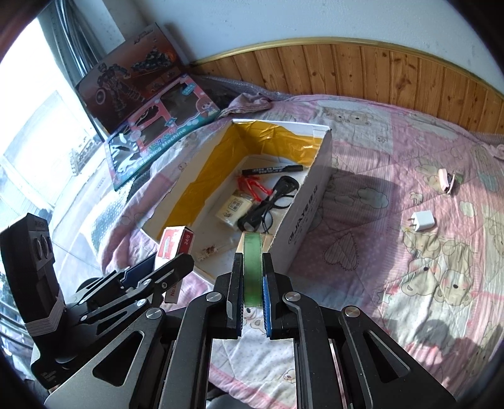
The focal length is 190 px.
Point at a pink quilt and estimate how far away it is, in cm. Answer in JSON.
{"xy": [399, 158], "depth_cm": 35.0}
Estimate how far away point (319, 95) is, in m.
0.560
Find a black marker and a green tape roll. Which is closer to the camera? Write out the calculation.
Black marker: at (291, 168), depth: about 41.5 cm
Green tape roll: at (252, 242), depth: about 11.6 cm
Compare the depths: 11.6 < 41.5
Answer: green tape roll
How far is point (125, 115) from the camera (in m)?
0.650
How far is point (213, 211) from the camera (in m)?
0.430
